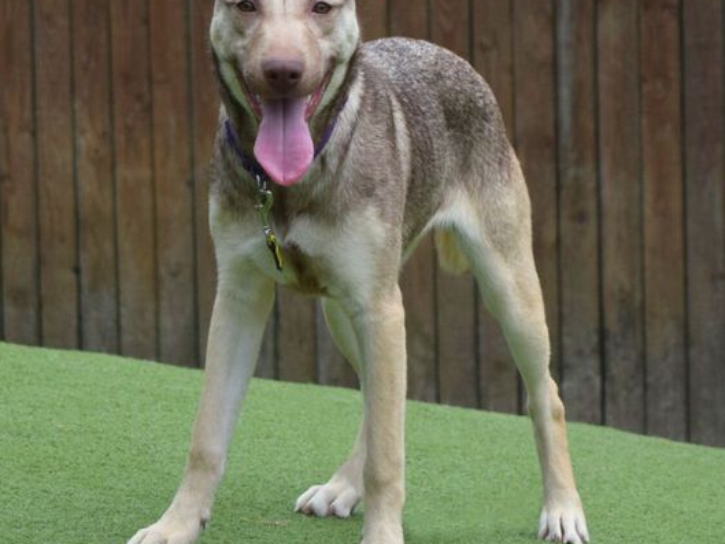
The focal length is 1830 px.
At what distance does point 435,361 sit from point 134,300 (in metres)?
1.43

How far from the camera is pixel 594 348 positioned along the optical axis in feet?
27.2

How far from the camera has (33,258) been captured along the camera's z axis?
8624 millimetres

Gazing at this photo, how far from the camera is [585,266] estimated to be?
27.1 feet

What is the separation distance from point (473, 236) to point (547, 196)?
2460mm

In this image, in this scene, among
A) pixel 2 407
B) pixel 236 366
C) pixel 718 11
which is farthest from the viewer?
pixel 718 11

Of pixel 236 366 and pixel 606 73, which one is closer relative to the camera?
pixel 236 366

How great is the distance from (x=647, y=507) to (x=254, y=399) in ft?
5.93

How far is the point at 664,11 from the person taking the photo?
26.7ft

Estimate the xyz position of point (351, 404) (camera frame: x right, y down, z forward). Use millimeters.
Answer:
(-45, 545, 7511)

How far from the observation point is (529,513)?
607 cm

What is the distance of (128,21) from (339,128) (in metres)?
3.64

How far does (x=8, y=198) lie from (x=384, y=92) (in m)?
3.62

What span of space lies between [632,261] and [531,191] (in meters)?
0.55

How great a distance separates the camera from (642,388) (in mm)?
8292

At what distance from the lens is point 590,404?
8329 millimetres

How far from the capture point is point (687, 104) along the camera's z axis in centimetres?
816

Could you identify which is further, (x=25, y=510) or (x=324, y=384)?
(x=324, y=384)

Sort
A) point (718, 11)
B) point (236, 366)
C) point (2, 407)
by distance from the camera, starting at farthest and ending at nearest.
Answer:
point (718, 11) > point (2, 407) > point (236, 366)

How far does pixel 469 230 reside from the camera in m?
5.87

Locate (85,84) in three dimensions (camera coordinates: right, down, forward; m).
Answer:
(-1.29, -0.88, 8.50)

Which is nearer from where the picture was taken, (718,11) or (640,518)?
(640,518)

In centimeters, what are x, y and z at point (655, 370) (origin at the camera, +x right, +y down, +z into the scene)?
(132, 45, 829)
